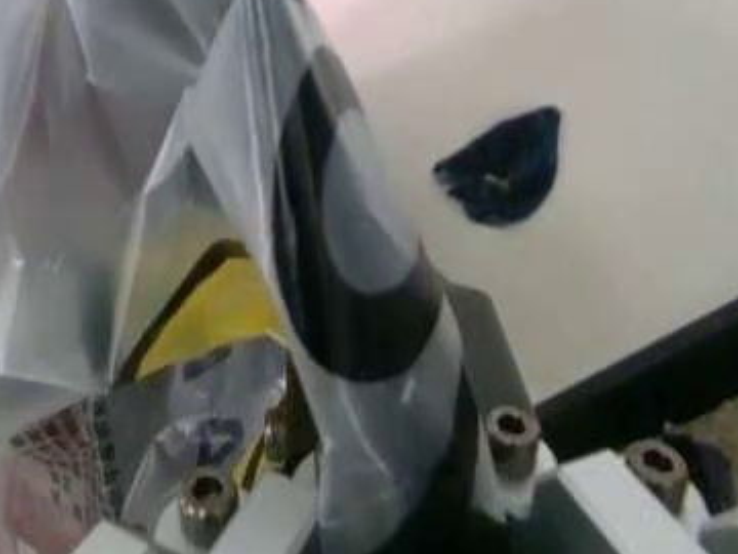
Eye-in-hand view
- Work out how far the spot at (x=700, y=390) is from the camera's viewpoint. (Unit: cm)
- roughly 41.9 cm
- Could you check which is nearer to the camera, the spot at (x=693, y=64) or the spot at (x=583, y=399)?
- the spot at (x=693, y=64)
- What's the camera's distance to the spot at (x=669, y=150)? (Unit: cm)
- roughly 35.7 cm
- What's the spatial distance between the spot at (x=669, y=150) and the spot at (x=583, y=399)? (Unit: cm)
- roughly 13.1 cm
- Give me the depth of the spot at (x=447, y=136). (Unit: cm)
- roughly 35.9 cm
